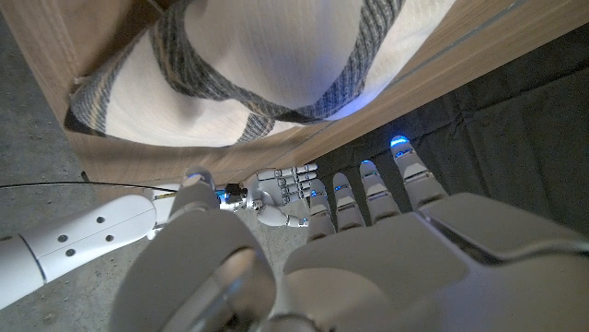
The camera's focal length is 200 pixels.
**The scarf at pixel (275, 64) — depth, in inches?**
Roughly 4.6 in

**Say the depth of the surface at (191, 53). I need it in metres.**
Roughly 0.121 m

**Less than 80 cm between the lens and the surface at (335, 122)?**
Yes

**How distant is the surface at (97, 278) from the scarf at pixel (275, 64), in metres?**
Roughly 0.861 m

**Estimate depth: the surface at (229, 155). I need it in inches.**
Roughly 21.2 in

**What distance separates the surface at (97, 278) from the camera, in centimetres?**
Roughly 62.8 cm

